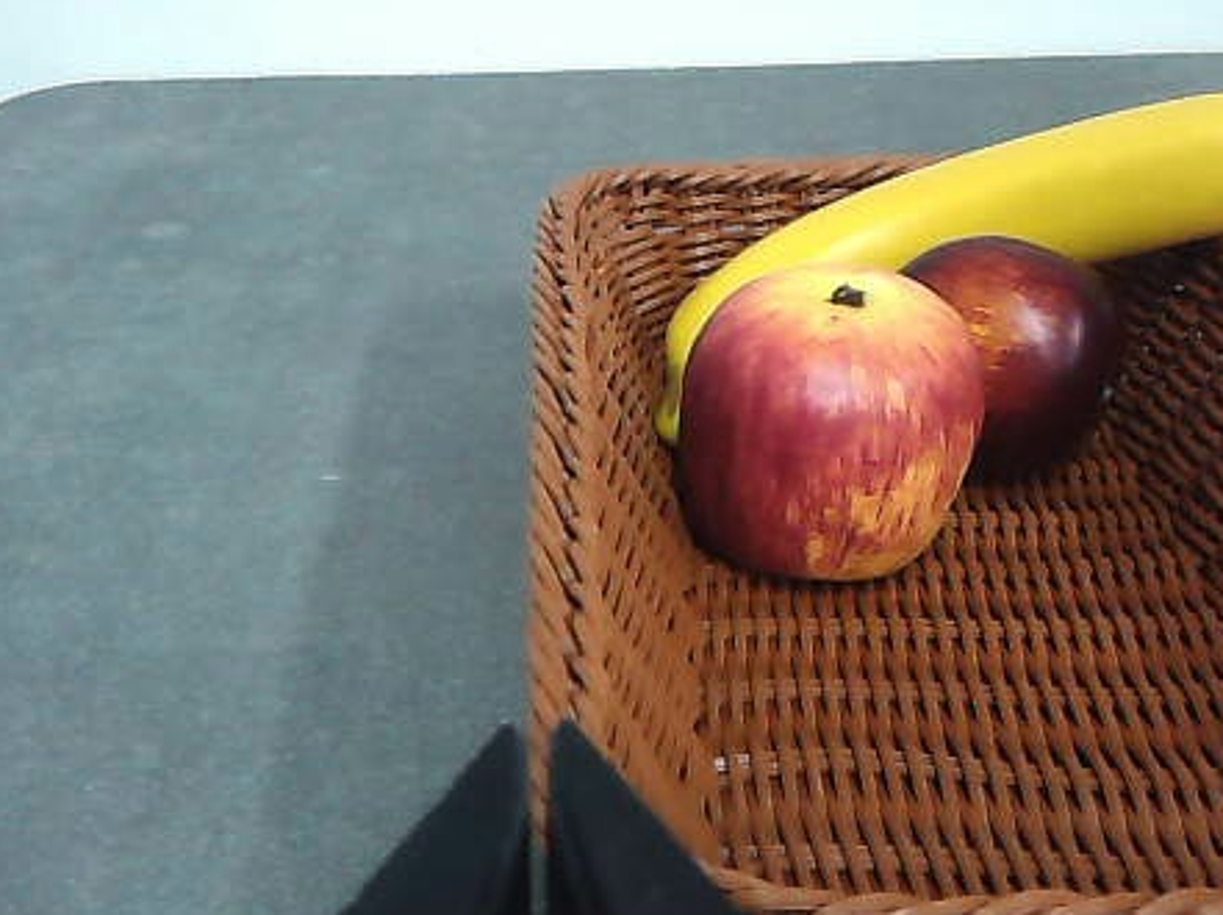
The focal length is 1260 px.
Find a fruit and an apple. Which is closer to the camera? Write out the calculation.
Fruit: at (830, 436), depth ≈ 27.6 cm
Apple: at (1038, 311), depth ≈ 32.2 cm
Compare the depths: 27.6 < 32.2
Closer: fruit
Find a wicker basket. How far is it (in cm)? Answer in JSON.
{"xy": [1063, 774], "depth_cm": 26.2}
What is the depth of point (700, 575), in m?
0.313
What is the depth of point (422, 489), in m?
0.369
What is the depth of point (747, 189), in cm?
42.2
